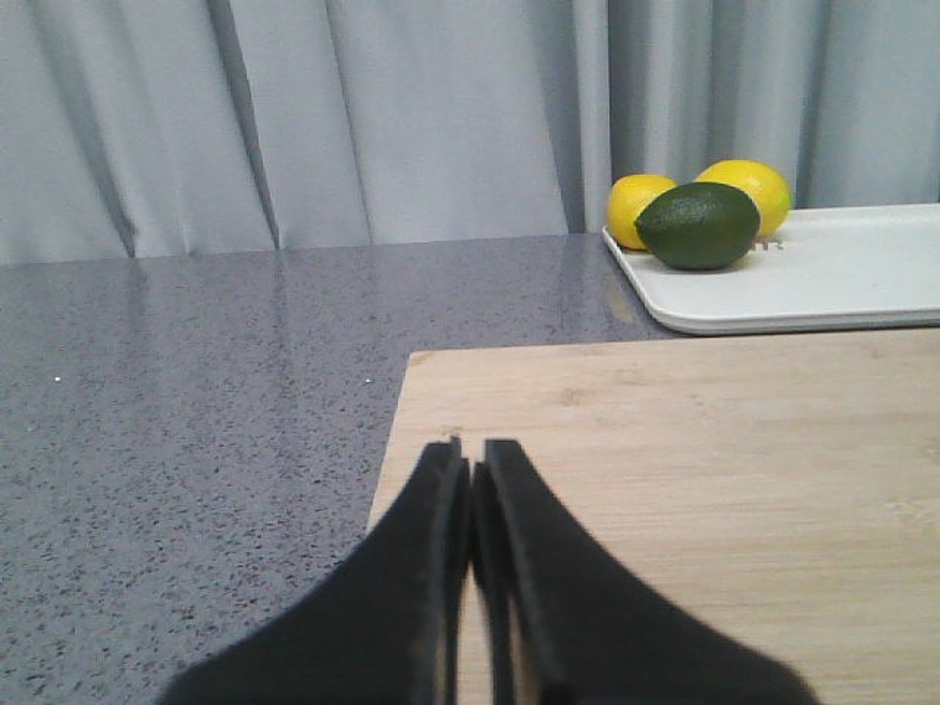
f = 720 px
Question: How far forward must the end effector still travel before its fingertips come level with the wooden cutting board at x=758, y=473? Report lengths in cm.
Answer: 12.9

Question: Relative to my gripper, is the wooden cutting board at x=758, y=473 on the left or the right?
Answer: right

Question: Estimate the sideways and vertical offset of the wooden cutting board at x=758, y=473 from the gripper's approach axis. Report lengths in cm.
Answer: right 10.6 and down 7.2

